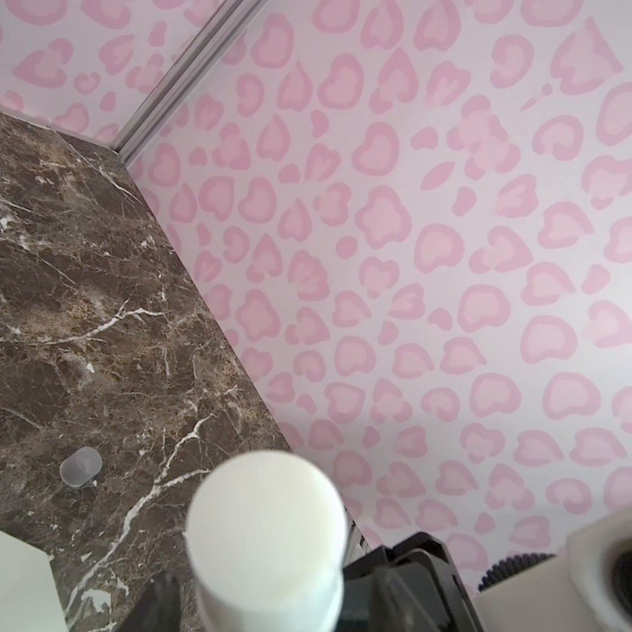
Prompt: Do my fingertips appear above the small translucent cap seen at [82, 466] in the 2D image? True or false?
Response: false

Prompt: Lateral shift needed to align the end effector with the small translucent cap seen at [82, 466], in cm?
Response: left 16.1 centimetres

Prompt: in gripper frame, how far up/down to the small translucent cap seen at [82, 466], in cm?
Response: down 14.4 centimetres

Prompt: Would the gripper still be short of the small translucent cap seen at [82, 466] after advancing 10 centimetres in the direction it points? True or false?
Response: true

